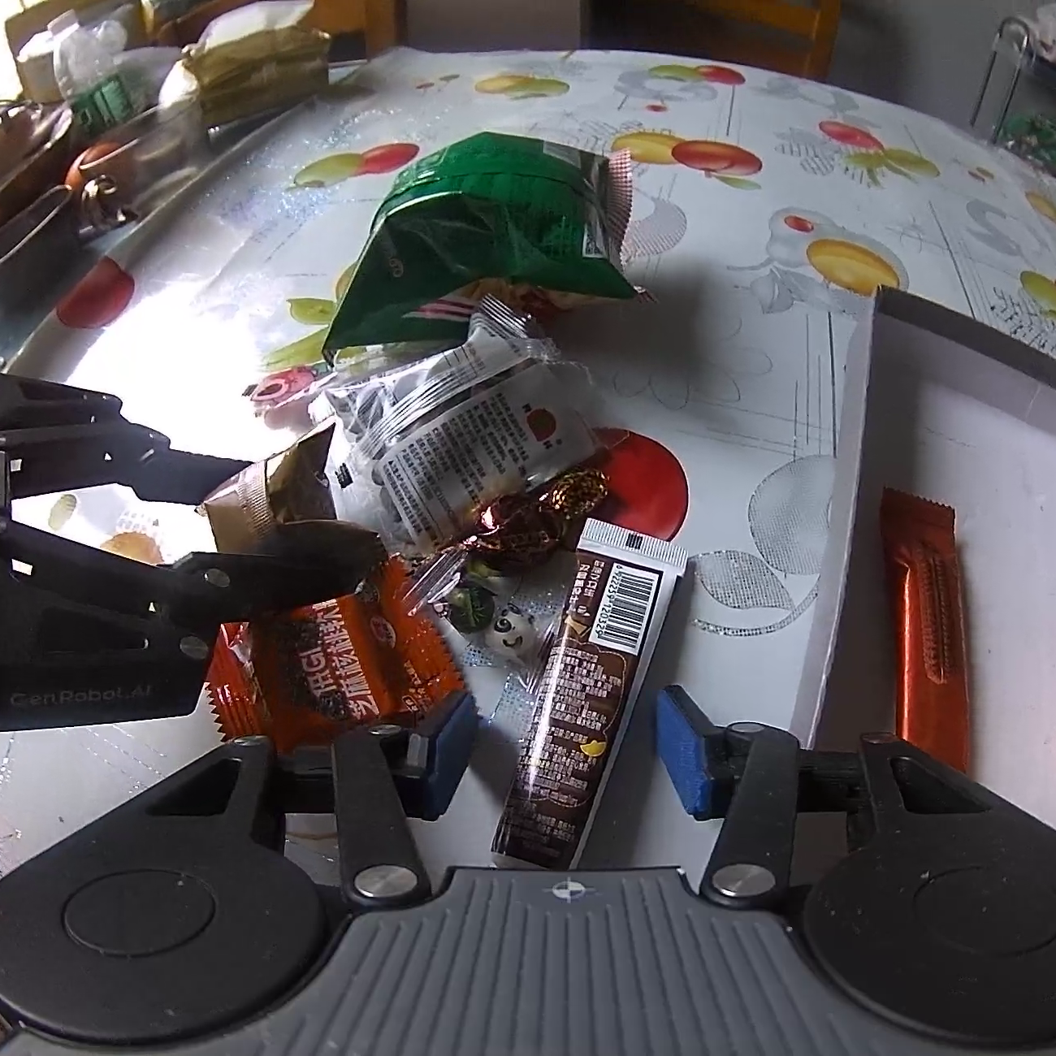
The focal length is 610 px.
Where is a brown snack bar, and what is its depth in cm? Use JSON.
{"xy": [584, 699], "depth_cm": 15.8}
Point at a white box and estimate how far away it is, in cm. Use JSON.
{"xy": [848, 521], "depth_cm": 15.6}
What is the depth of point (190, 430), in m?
0.231
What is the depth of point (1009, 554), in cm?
18.8
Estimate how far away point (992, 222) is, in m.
0.318
